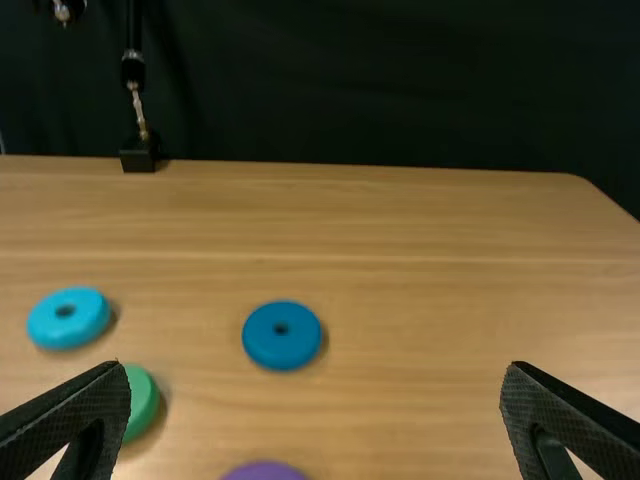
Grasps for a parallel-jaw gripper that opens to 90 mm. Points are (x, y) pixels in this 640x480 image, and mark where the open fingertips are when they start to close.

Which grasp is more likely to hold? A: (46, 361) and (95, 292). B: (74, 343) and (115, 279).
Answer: A

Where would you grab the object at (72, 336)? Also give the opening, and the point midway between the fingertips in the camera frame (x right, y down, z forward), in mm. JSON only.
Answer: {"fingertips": [[17, 348], [121, 301]], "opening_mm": 84, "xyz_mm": [-211, 72, 337]}

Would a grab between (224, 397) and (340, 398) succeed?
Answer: No

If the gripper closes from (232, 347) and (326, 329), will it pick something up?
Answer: Yes

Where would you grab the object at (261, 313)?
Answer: [[231, 341], [332, 338]]

